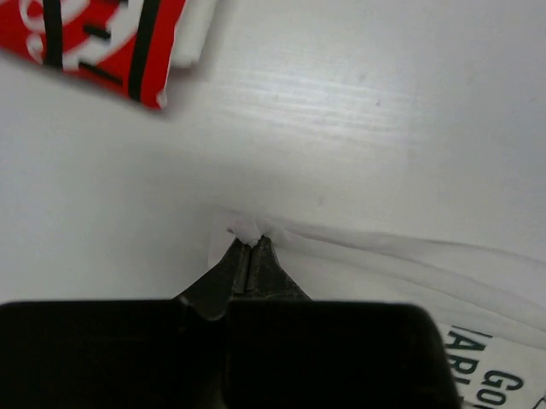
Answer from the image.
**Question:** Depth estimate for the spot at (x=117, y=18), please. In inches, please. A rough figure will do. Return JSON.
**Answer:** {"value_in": 6}

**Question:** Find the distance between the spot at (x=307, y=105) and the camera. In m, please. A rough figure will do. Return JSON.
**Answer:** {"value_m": 0.21}

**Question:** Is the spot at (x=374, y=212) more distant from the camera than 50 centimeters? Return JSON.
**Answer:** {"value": false}

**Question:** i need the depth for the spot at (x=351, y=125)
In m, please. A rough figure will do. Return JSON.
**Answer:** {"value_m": 0.21}

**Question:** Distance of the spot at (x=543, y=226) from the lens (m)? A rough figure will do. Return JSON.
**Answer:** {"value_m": 0.22}

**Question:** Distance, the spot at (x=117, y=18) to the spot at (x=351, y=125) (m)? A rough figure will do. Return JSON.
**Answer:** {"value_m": 0.14}

